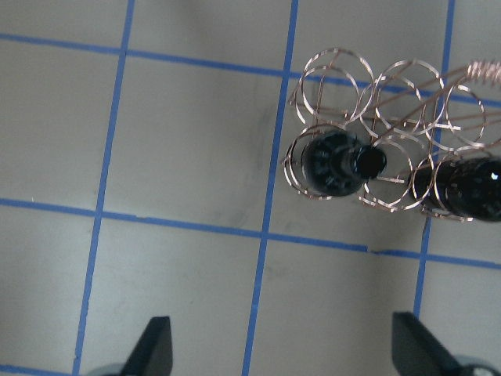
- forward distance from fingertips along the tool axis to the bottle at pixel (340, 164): 186 mm
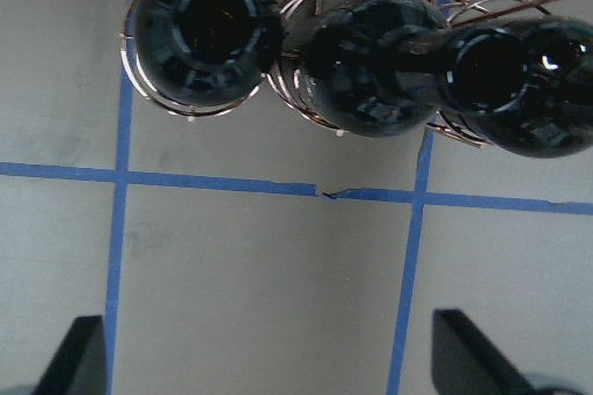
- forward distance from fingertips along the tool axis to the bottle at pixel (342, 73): 94 mm
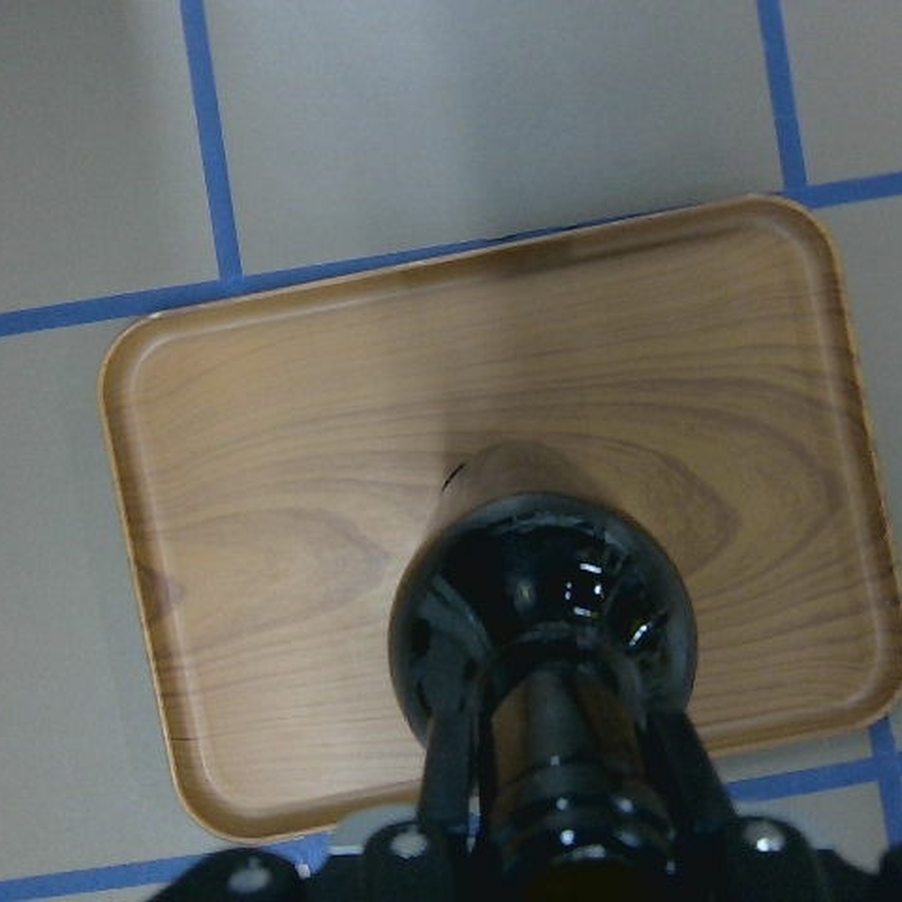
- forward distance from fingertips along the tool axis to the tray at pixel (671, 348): 217 mm
